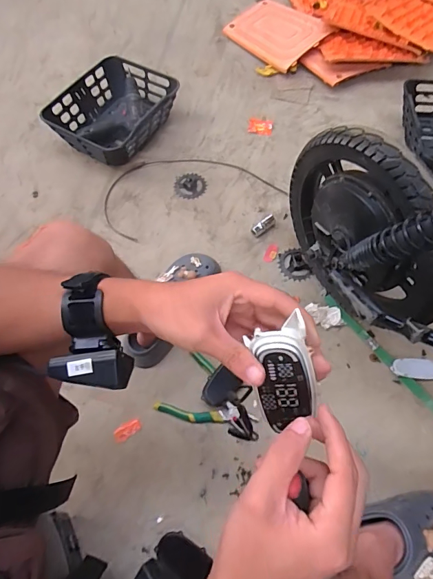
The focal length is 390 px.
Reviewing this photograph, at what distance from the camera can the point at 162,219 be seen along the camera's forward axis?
993 mm

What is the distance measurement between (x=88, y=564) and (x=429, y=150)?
120.0 centimetres

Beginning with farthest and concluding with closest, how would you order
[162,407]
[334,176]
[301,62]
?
1. [301,62]
2. [162,407]
3. [334,176]

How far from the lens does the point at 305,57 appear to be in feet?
3.885

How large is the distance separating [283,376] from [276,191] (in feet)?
2.578

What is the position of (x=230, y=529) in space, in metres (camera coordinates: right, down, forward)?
(0.010, 0.151, 0.275)

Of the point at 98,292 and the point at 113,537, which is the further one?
the point at 113,537

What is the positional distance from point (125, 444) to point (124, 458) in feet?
0.075

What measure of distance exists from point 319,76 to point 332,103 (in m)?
0.096

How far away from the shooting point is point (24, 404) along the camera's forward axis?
43.0cm

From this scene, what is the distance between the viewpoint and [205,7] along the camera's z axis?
1.351 metres

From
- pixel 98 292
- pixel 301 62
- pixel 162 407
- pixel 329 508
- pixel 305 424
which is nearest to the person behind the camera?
pixel 329 508

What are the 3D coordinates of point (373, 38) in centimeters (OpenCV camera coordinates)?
(51.9, -83.5, 118.5)

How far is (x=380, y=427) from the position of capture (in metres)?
0.794

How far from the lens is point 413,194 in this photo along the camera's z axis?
546 millimetres

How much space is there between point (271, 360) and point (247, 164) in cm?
86.2

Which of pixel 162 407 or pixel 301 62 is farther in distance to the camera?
pixel 301 62

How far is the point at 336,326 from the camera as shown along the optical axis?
0.857 metres

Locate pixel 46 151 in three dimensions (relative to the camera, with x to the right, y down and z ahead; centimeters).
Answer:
(-48.2, -40.4, 108.2)

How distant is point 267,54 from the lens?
1.223 m

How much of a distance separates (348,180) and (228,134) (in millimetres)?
539

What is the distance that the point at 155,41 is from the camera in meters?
1.437

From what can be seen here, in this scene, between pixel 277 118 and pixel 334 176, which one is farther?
pixel 277 118
